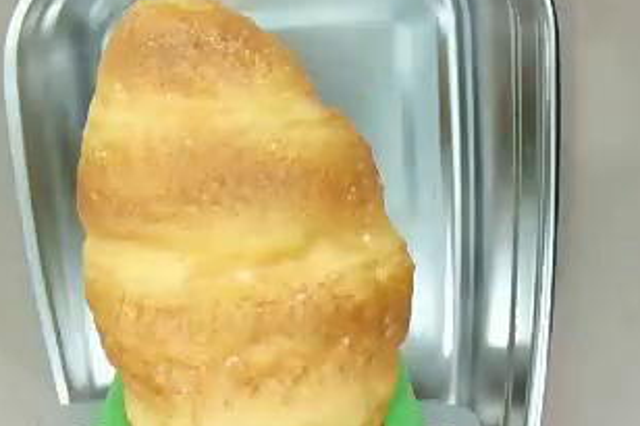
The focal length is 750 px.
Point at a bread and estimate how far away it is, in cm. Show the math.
Position in the image: (240, 260)
Opposite edges: (94, 316), (411, 291)
Span in the image = √((411 − 94)² + (316 − 291)²) = 318 px
Actual span ≈ 4.6 cm
Depth = focal length × actual span / span in the image = 750 × 4.6 / 318 = 10.8 cm
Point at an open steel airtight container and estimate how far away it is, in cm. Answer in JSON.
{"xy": [505, 50], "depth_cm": 18.6}
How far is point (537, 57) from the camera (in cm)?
16.9
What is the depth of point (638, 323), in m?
0.24
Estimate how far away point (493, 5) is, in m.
0.18
